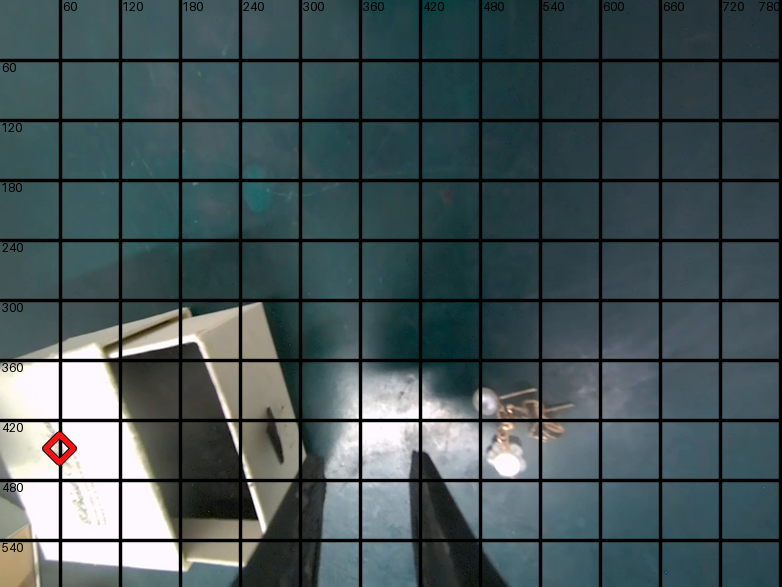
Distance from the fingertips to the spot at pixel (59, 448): 0.110 m.
